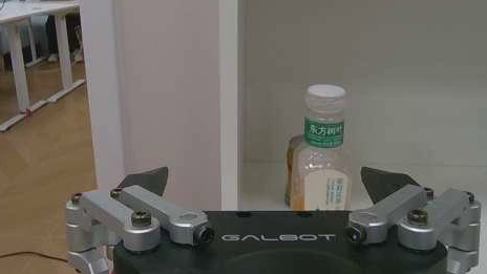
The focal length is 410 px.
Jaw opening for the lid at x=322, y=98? Probably around 3.9 cm.
